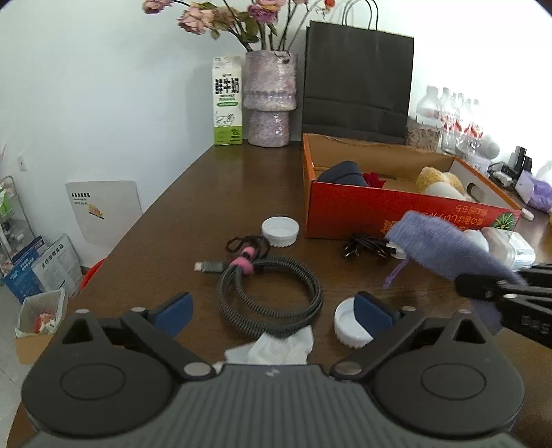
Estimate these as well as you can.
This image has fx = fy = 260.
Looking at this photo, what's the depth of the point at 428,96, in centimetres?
Close to 57.1 cm.
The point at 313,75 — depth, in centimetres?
The depth is 50.9 cm.
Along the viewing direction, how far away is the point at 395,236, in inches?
Maybe 8.3 in.
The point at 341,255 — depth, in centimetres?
Close to 27.5 cm.
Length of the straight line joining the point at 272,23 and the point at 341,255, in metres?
0.483 m or so.
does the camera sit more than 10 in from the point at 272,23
Yes
